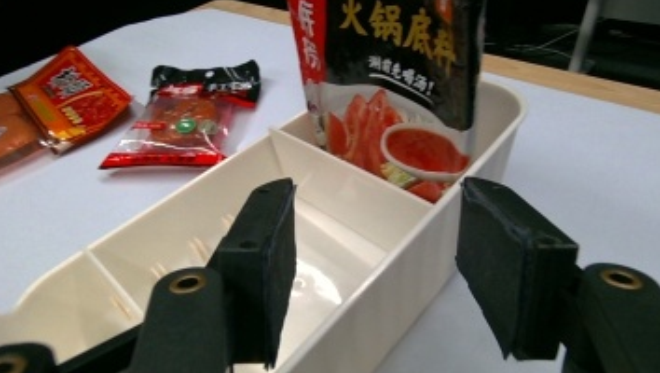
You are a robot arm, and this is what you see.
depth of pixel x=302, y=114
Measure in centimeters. 27.6cm
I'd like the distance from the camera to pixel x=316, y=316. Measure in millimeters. 219mm
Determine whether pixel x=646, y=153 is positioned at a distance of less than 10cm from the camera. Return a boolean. False
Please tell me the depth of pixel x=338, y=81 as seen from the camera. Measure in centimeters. 21.5cm
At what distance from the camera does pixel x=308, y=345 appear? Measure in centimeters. 10.5cm
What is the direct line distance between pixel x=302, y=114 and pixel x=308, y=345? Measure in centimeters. 19.4cm
